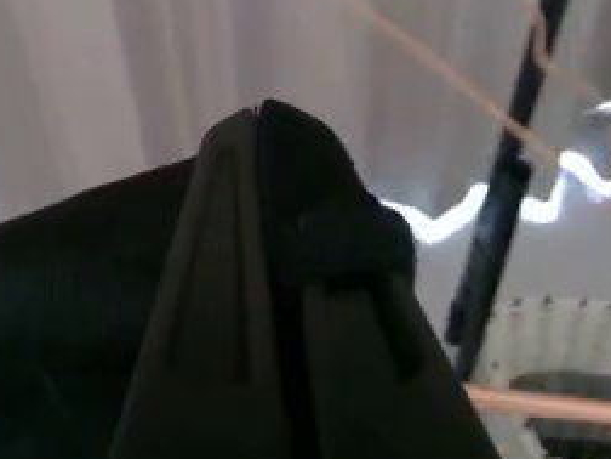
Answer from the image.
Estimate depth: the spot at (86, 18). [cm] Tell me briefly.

Close to 107 cm.

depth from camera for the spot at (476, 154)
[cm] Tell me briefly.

161 cm, roughly.

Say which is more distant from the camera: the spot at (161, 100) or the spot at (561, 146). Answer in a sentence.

The spot at (561, 146) is more distant.

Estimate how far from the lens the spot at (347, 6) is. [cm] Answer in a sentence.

It's about 123 cm away.

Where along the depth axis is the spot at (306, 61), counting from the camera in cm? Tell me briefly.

Depth: 128 cm.

